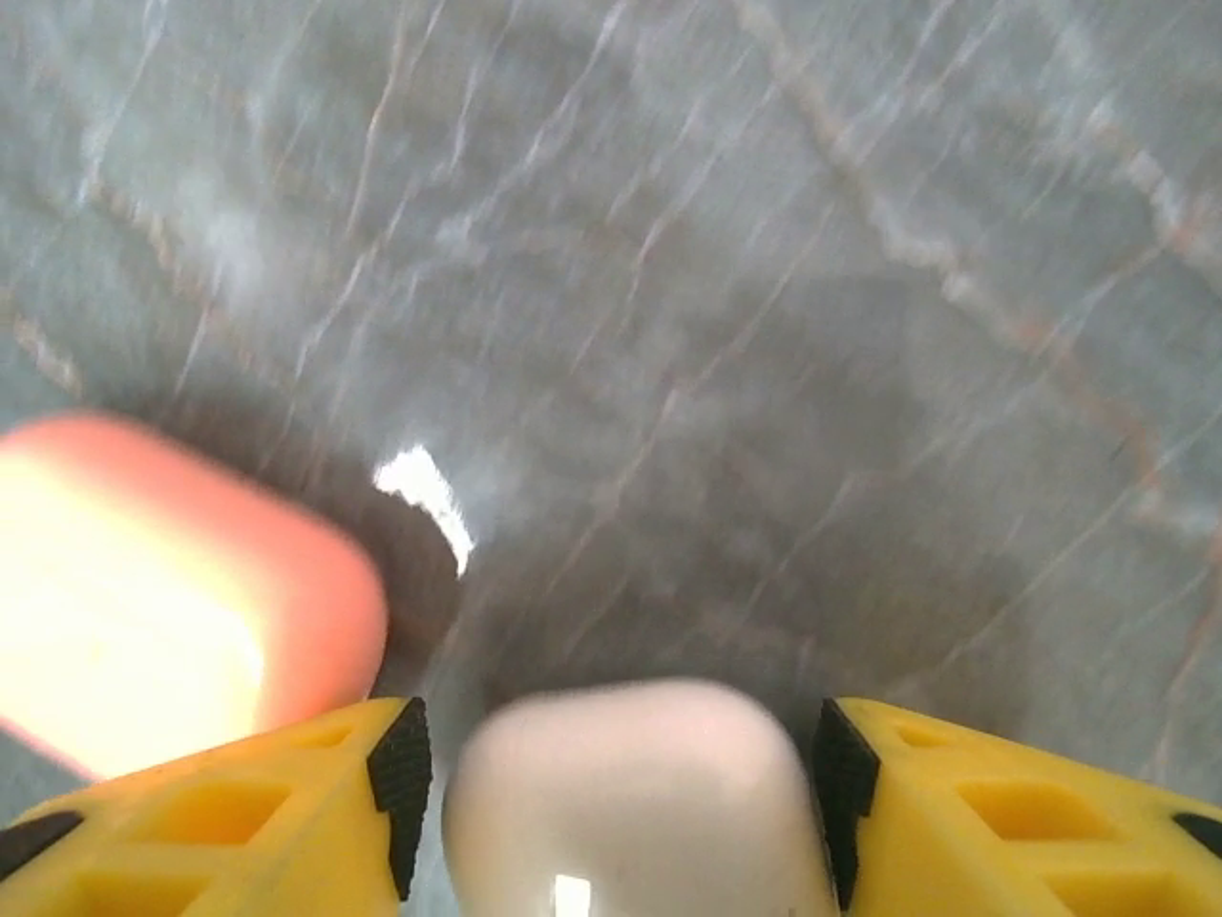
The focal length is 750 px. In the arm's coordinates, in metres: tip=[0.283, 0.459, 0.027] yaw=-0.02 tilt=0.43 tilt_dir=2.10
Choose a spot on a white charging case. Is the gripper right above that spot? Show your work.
White charging case: pixel (627, 812)
Where the gripper would land: (621, 733)
Gap right in the picture: about 0.003 m
Gap up in the picture: about -0.003 m
Picture right, in the arm's axes = (cos(yaw), sin(yaw)) = (cos(-0.02), sin(-0.02)) = (1.000, -0.020)
Picture up, in the arm's axes = (-sin(yaw), cos(yaw)) = (0.020, 1.000)
Move = gap right * picture right + gap up * picture up = 0.003 * (1.000, -0.020) + (-0.003) * (0.020, 1.000) = (0.003, -0.003) m
Goal = tip + move = (0.283, 0.459) + (0.003, -0.003) = (0.286, 0.456) m
Distance to move = sqrt(0.003^2 + (-0.003)^2) = 0.004 m
Lined up (within 0.02 m)? 0.004 < 0.02, so yes
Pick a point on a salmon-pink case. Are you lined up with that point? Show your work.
Salmon-pink case: pixel (163, 583)
Where the gripper would land: (621, 733)
Gap right in the picture: about -0.052 m
Gap up in the picture: about 0.020 m
Picture right, in the arm's axes = (cos(yaw), sin(yaw)) = (cos(-0.02), sin(-0.02)) = (1.000, -0.020)
Picture up, in the arm's axes = (-sin(yaw), cos(yaw)) = (0.020, 1.000)
Move = gap right * picture right + gap up * picture up = -0.052 * (1.000, -0.020) + 0.020 * (0.020, 1.000) = (-0.052, 0.021) m
Goal = tip + move = (0.283, 0.459) + (-0.052, 0.021) = (0.231, 0.480) m
Distance to move = sqrt((-0.052)^2 + 0.021^2) = 0.056 m
Lined up (within 0.02 m)? 0.056 >= 0.02, so no
